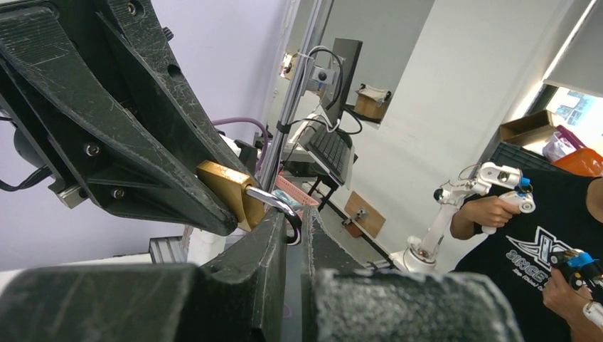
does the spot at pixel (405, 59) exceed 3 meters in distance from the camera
Nope.
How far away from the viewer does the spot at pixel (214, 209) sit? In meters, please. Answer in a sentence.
The distance between the lens and the spot at pixel (214, 209) is 0.14 meters.
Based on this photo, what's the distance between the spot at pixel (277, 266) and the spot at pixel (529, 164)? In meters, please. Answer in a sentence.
Measured in 3D, the distance from the spot at pixel (277, 266) to the spot at pixel (529, 164) is 2.24 meters.
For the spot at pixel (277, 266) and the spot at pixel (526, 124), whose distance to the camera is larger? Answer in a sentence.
Between the spot at pixel (277, 266) and the spot at pixel (526, 124), the more distant from the lens is the spot at pixel (526, 124).
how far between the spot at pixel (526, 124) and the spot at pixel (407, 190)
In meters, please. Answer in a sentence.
The vector from the spot at pixel (526, 124) to the spot at pixel (407, 190) has a length of 0.94 meters.
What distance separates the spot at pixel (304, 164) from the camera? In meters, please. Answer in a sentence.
The camera's distance to the spot at pixel (304, 164) comes out to 1.70 meters.
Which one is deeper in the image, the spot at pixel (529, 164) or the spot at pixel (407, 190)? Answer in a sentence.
Comparing how far the spot at pixel (407, 190) and the spot at pixel (529, 164) are from the camera, the farther is the spot at pixel (407, 190).
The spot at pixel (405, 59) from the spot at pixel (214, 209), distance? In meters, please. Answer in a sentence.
The real-world distance between the spot at pixel (405, 59) and the spot at pixel (214, 209) is approximately 2.77 meters.
